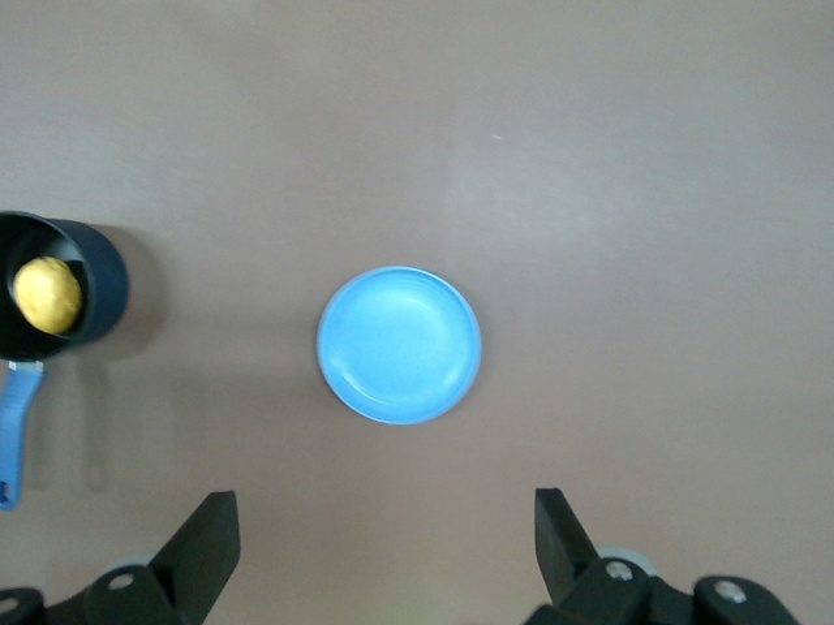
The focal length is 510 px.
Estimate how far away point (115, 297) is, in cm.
61.6
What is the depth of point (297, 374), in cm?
65.4
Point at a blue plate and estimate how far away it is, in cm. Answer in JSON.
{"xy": [398, 328], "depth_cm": 63.8}
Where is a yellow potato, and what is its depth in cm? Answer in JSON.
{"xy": [47, 289], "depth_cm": 59.3}
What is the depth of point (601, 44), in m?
0.594
